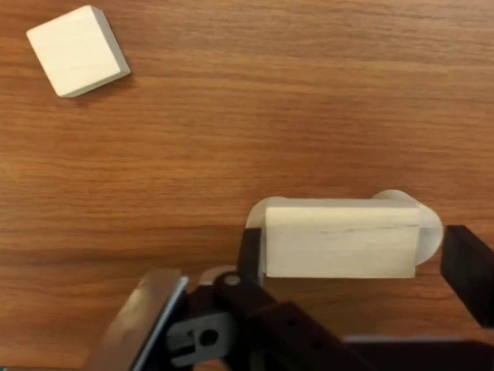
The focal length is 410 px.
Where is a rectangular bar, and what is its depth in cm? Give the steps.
Location: (343, 243)
Edges: (265, 237), (417, 239)
Span in the image = sqrt((417 - 265)^2 + (239 - 237)^2) = 152 px
Actual span ≈ 5.6 cm
Distance from the camera = focal length * actual span / span in the image = 410 * 5.6 / 152 = 15.1 cm
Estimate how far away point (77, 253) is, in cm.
20.5
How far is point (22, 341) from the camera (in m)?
0.215
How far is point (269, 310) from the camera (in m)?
0.097
